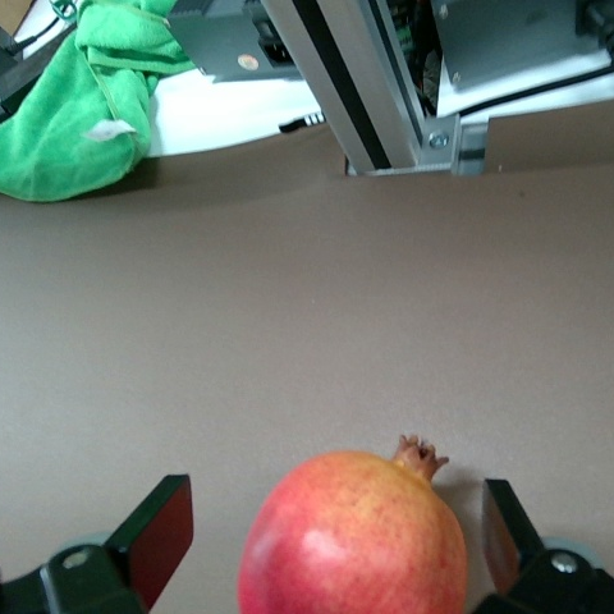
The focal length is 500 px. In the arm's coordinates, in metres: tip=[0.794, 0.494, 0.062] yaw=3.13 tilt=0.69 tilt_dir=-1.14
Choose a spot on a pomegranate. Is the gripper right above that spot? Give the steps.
Pomegranate: at (352, 536)
Going straight down, the gripper lands at: (341, 489)
Offset right in the image ≈ 0.009 m
Offset up in the image ≈ -0.015 m
Image right, in the arm's axes = (cos(yaw), sin(yaw)) = (cos(3.13), sin(3.13)) = (-1.000, 0.012)
Image up, in the arm's axes = (-sin(yaw), cos(yaw)) = (-0.012, -1.000)
Move = offset right × image right + offset up × image up = 0.009 × (-1.000, 0.012) + (-0.015) × (-0.012, -1.000) = (-0.009, 0.015) m
Target = tip + move = (0.794, 0.494) + (-0.009, 0.015) = (0.785, 0.509) m
Distance to move = √((-0.009)² + 0.015²) = 0.017 m
Lined up (within 0.02 m)? 0.017 < 0.02, so yes
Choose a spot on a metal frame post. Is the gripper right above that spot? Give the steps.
Metal frame post: at (371, 90)
Going straight down, the gripper lands at: (341, 489)
Offset right in the image ≈ 0.017 m
Offset up in the image ≈ 0.185 m
Image right, in the arm's axes = (cos(yaw), sin(yaw)) = (cos(3.13), sin(3.13)) = (-1.000, 0.012)
Image up, in the arm's axes = (-sin(yaw), cos(yaw)) = (-0.012, -1.000)
Move = offset right × image right + offset up × image up = 0.017 × (-1.000, 0.012) + 0.185 × (-0.012, -1.000) = (-0.019, -0.185) m
Target = tip + move = (0.794, 0.494) + (-0.019, -0.185) = (0.775, 0.309) m
Distance to move = √((-0.019)² + (-0.185)²) = 0.186 m
Lined up (within 0.02 m)? 0.186 ≥ 0.02, so no
